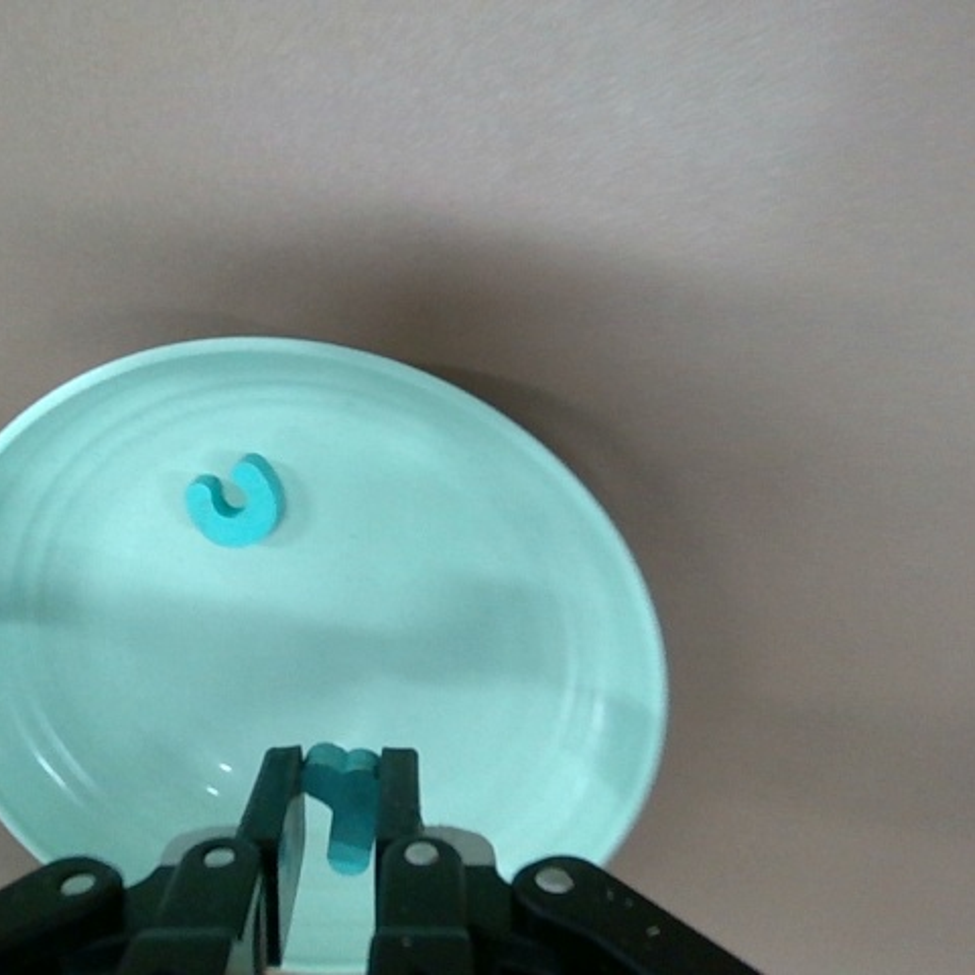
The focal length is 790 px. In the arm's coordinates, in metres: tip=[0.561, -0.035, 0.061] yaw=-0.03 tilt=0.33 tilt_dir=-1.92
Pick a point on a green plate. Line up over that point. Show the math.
Green plate: pixel (443, 600)
Going straight down, the gripper lands at: (338, 793)
Offset right in the picture ≈ 0.020 m
Offset up in the picture ≈ 0.011 m
Picture right, in the arm's axes = (cos(yaw), sin(yaw)) = (cos(-0.03), sin(-0.03)) = (1.000, -0.030)
Picture up, in the arm's axes = (-sin(yaw), cos(yaw)) = (0.030, 1.000)
Move = offset right * picture right + offset up * picture up = 0.020 * (1.000, -0.030) + 0.011 * (0.030, 1.000) = (0.020, 0.010) m
Target = tip + move = (0.561, -0.035) + (0.020, 0.010) = (0.581, -0.025) m
Length of the move = sqrt(0.020^2 + 0.010^2) = 0.022 m
Lined up before the move (within 0.02 m)? 0.022 >= 0.02, so no
